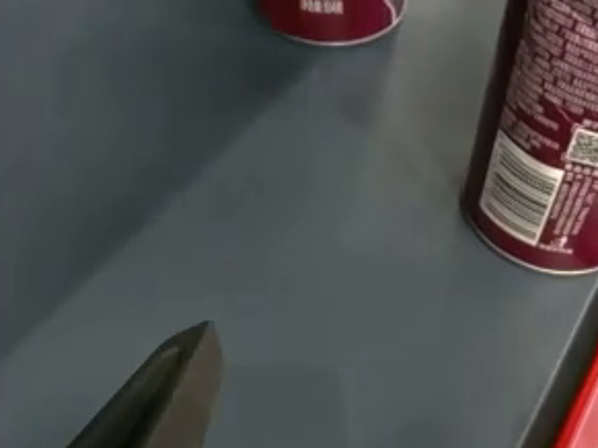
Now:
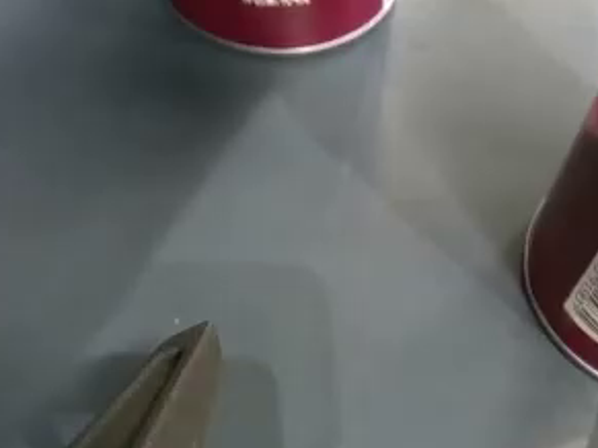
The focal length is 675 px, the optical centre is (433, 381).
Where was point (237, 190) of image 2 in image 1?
[287, 128]
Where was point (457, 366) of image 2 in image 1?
[410, 235]
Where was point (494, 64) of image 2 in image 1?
[465, 74]
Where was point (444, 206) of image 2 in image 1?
[417, 149]
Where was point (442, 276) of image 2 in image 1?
[409, 187]
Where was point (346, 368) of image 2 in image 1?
[340, 229]
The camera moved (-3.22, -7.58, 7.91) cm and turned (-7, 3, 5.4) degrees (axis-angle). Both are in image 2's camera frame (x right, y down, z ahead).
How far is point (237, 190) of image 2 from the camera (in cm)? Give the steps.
Match in image 1: (287, 128)
Lens distortion: small
Corrected for the turn = (287, 128) rotated by (7, -3, -5.4) degrees = (211, 43)
Parallax in y = 43 - 190 = -147 px
Pixels from centre = 43 - 381 = -338 px
Depth = (focal length * move down - pixels from centre * move ahead) / parallax = (675 * (-7.58) - (-338) * 7.91) / (-147) = (-5116.5 - (-2673.58)) / (-147) = -2442.92 / (-147) = 16.6 cm
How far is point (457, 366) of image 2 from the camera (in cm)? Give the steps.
Match in image 1: (410, 235)
Lens distortion: small
Corrected for the turn = (410, 235) rotated by (7, -3, -5.4) degrees = (355, 150)
Parallax in y = 150 - 366 = -216 px
Pixels from centre = 150 - 381 = -231 px
Depth = (focal length * move down - pixels from centre * move ahead) / parallax = (675 * (-7.58) - (-231) * 7.91) / (-216) = (-5116.5 - (-1827.21)) / (-216) = -3289.29 / (-216) = 15.2 cm
